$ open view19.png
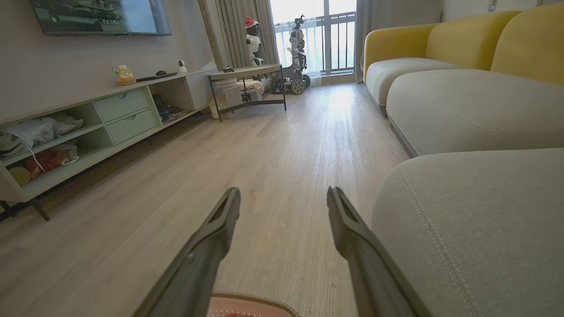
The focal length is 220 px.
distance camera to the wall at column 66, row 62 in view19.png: 155 cm
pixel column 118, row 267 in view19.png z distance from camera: 75 cm
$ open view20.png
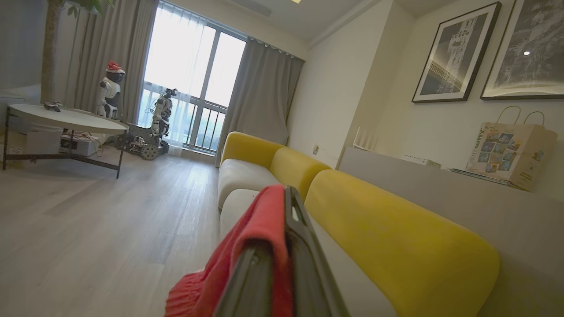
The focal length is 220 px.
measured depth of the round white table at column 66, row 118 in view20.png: 165 cm
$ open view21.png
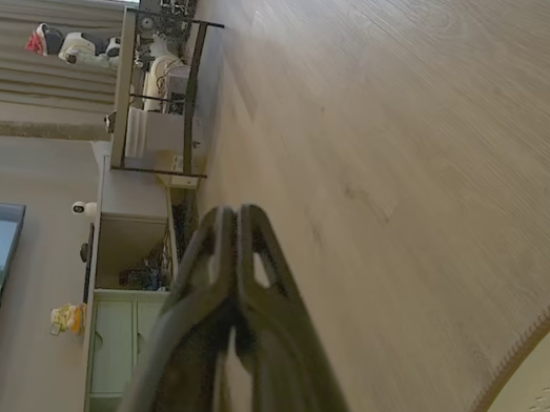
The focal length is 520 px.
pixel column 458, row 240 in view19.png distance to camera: 27 cm
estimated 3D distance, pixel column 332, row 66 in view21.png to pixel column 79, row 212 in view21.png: 217 cm
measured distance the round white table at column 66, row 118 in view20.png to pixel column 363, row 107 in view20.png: 246 cm
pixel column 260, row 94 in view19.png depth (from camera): 298 cm
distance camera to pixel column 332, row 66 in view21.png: 120 cm
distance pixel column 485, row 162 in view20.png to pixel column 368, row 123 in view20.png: 107 cm
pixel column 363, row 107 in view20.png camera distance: 200 cm
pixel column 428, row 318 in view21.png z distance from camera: 84 cm
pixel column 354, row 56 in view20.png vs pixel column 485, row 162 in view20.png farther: pixel column 354, row 56 in view20.png
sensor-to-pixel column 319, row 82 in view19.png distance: 364 cm
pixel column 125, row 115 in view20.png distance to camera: 304 cm
